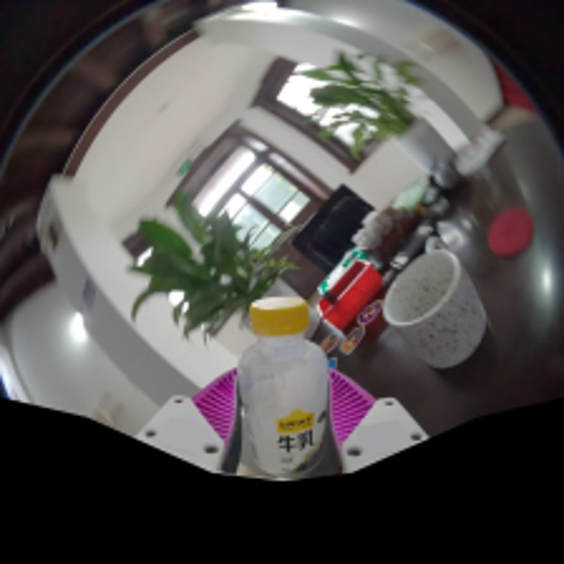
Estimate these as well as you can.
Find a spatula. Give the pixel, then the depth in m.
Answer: not in this picture
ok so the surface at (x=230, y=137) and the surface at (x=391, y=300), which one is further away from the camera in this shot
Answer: the surface at (x=230, y=137)
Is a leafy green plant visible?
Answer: yes
